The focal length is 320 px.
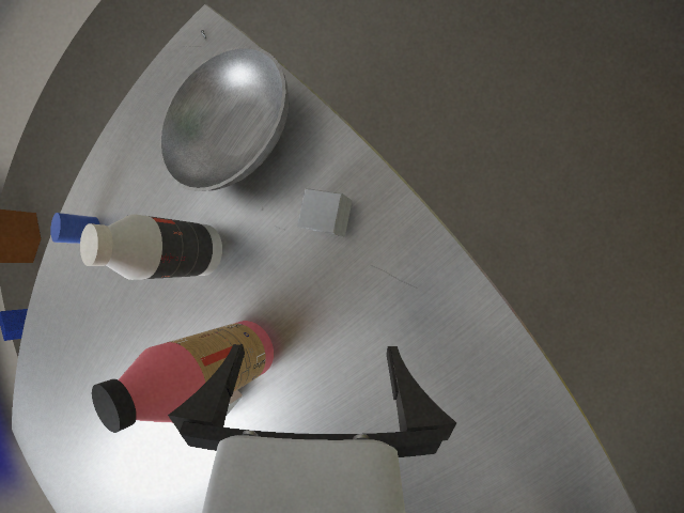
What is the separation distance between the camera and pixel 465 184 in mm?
1090

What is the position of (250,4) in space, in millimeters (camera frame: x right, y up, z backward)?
(-541, 1490, -1396)

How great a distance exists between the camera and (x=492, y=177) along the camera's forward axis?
3.479 ft

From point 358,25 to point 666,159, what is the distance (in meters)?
1.556

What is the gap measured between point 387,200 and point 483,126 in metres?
1.069

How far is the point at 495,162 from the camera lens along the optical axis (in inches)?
41.58

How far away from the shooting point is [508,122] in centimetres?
103.7

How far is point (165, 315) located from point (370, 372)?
23.6cm

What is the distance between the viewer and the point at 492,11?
1030 millimetres

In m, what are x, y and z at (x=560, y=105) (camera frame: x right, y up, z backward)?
(0.891, 0.617, -0.967)

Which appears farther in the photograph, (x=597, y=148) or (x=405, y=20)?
(x=405, y=20)

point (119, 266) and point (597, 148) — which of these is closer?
point (119, 266)

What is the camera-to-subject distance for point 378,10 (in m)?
1.182

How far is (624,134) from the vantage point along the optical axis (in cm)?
87.8

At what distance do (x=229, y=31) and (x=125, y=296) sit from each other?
0.358 m

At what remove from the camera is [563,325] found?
97.2 cm

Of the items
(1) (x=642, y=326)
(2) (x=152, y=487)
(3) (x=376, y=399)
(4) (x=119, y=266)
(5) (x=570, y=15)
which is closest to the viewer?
(4) (x=119, y=266)

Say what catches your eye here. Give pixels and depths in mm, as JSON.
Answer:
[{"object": "bowl", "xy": [223, 119], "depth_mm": 291}, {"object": "bottle", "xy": [179, 374], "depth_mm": 166}, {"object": "block", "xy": [325, 212], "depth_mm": 230}, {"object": "cylinder", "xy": [70, 227], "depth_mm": 309}]
